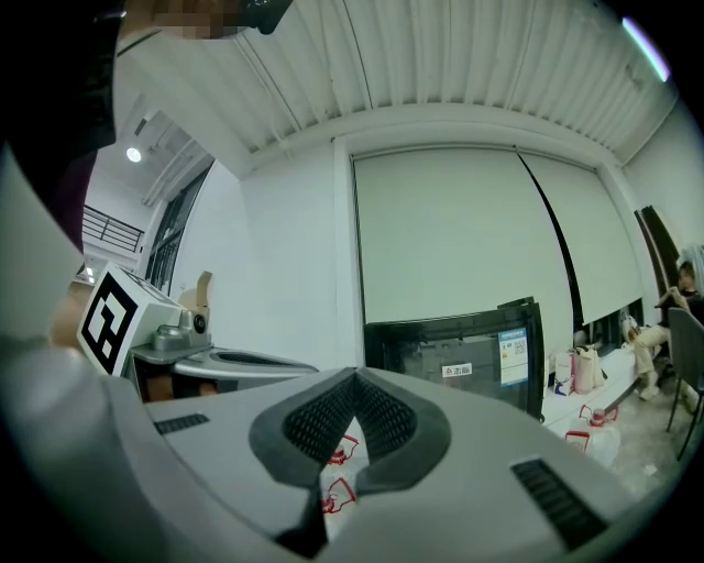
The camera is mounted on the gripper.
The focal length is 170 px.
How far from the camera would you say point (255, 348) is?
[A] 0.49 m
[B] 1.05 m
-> [B]
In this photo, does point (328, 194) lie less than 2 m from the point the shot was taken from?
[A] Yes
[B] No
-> [A]
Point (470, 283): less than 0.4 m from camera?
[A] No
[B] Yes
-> [A]
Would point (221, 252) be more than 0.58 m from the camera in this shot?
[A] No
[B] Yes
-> [B]
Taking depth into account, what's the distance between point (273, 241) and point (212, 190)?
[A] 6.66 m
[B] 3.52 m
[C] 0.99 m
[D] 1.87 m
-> [D]
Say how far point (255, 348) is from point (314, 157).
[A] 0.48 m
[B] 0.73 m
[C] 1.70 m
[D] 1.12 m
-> [C]
